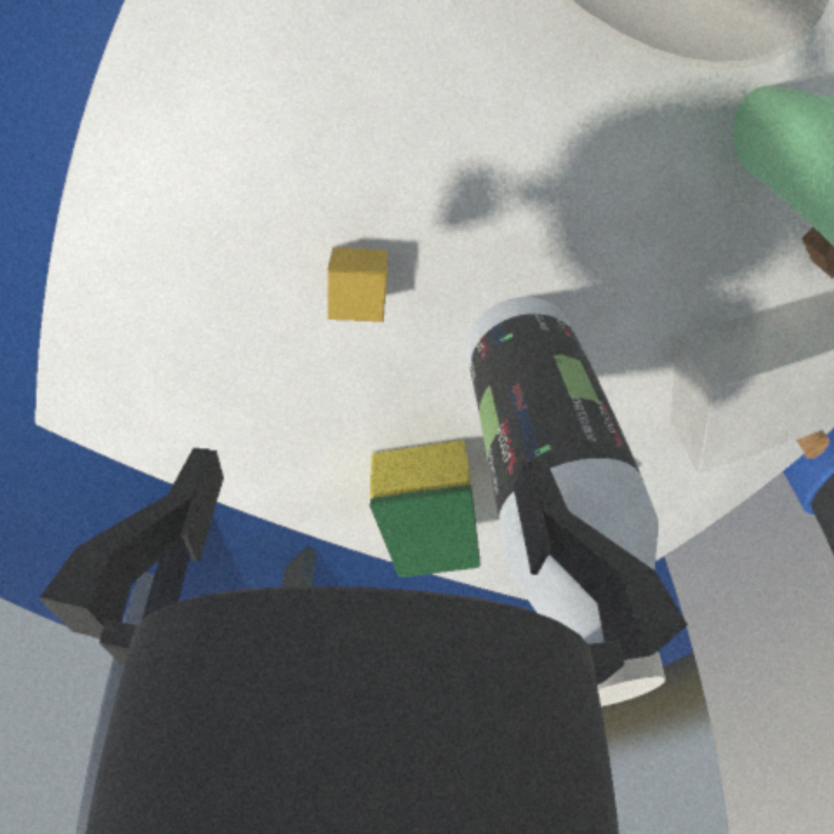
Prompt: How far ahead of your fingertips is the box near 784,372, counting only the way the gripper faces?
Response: About 73 millimeters.

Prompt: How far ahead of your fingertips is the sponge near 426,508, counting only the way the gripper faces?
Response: About 82 millimeters.

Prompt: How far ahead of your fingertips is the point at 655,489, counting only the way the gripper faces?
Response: About 124 millimeters.

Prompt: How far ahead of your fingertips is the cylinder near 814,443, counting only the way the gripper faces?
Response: About 98 millimeters.

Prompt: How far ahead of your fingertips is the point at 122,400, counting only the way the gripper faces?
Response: About 119 millimeters.

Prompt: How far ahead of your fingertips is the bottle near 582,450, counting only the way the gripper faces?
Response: About 21 millimeters.

